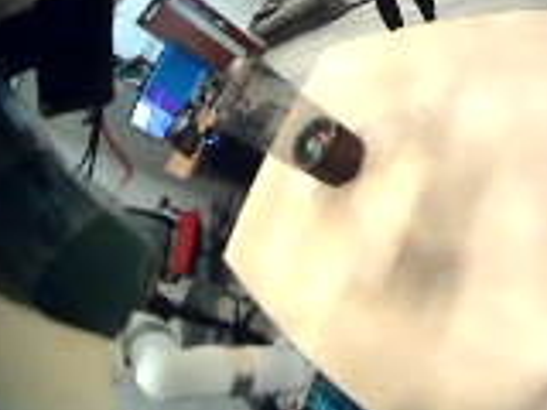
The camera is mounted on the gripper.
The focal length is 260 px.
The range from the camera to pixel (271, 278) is 59 cm.
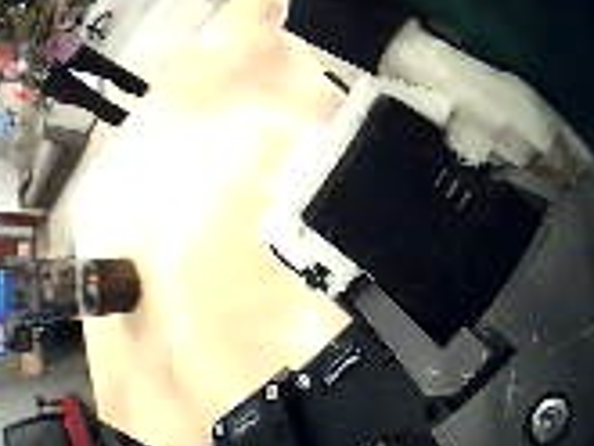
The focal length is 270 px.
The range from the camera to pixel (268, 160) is 34 cm.
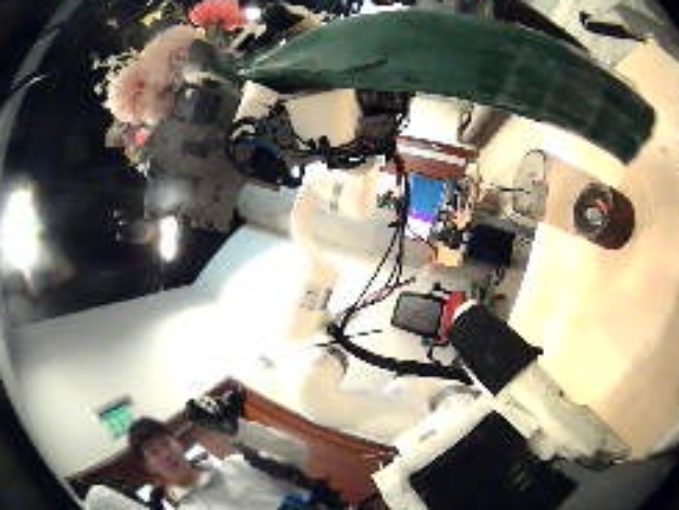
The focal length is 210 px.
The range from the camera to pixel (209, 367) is 144 cm.
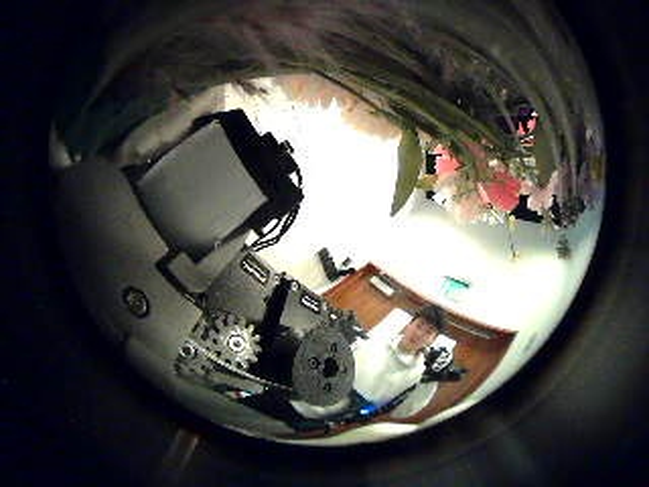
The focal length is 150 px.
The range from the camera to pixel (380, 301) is 108 cm.
